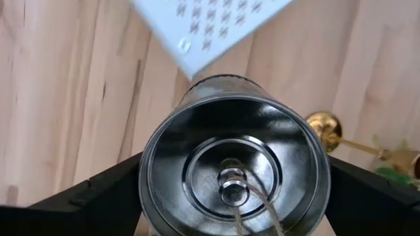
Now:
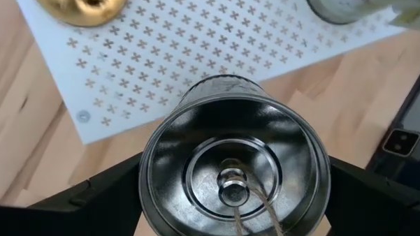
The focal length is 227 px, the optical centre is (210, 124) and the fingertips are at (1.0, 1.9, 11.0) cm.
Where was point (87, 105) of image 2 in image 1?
[184, 33]
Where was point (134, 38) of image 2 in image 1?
out of view
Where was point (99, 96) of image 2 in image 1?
[193, 22]
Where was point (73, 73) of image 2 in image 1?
[164, 3]
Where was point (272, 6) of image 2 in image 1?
out of view
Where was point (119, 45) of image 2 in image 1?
out of view
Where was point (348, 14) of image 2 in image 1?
out of view
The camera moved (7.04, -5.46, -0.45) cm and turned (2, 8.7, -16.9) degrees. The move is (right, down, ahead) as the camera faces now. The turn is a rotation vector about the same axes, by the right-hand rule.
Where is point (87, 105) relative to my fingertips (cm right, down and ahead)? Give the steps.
Same point in image 1: (184, 33)
Lens distortion: small
Corrected for the turn = (184, 33) rotated by (-2, -8.7, 16.9) degrees = (176, 32)
Parallax in x = 176 − 87 = 89 px
Pixels from centre = 176 − 210 = -34 px
Depth = (focal length × move right − pixels from centre × move ahead) ÷ parallax = (227 × 7.04 − (-34) × (-0.45)) ÷ 89 = (1598.08 − 15.3) ÷ 89 = 1582.78 ÷ 89 = 17.8 cm
Right of the camera ≈ -9.8 cm
Down from the camera ≈ -1.5 cm
From the fingertips = (right, down, depth) − fingertips = (-9.8, -1.5, 17.8) − (1.0, 1.9, 11.0) = (-10.8, -3.4, 6.8) cm
Between the fingers? no
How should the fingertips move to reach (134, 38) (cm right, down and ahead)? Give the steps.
Same point in image 1: out of view, so can't triangulate
Estimated depth ≈ 17.7 cm
Right of the camera = (x − centre x) × depth ÷ focal length = (134 − 210) × 17.7 ÷ 227 = -5.9 cm
Down from the camera = (y − centre y) × depth ÷ focal length = (38 − 124) × 17.7 ÷ 227 = -6.7 cm
From the fingertips = (right, down, depth) − fingertips = (-5.9, -6.7, 17.7) − (1.0, 1.9, 11.0) = (-6.9, -8.6, 6.7) cm
Between the fingers? no
